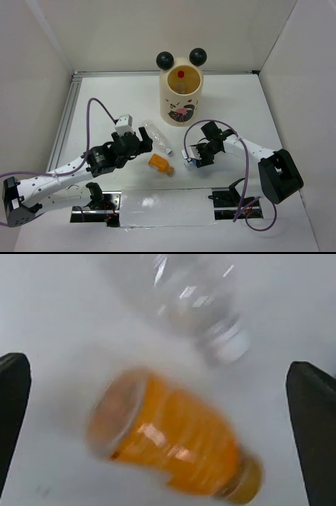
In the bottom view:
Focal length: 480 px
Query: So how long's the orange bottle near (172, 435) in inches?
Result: roughly 4.9 in
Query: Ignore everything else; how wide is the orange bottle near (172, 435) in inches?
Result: roughly 2.1 in
